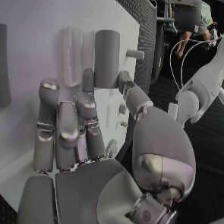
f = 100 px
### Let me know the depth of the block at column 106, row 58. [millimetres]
Around 126 millimetres.

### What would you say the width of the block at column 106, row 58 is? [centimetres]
3.1 centimetres wide.

